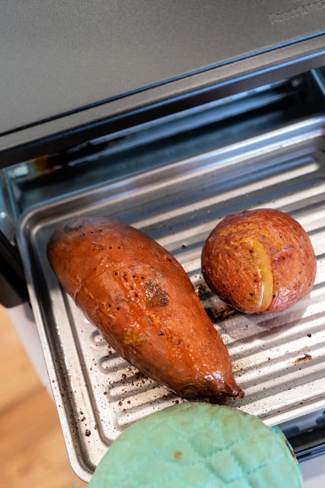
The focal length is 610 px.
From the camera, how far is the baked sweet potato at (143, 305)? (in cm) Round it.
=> 38 centimetres.
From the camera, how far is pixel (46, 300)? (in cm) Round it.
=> 45 centimetres.
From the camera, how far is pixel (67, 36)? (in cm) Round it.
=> 35 centimetres.
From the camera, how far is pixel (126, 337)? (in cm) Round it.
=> 38 centimetres.
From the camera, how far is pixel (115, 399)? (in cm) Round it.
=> 42 centimetres.
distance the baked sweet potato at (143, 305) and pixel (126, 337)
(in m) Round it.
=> 0.02 metres.
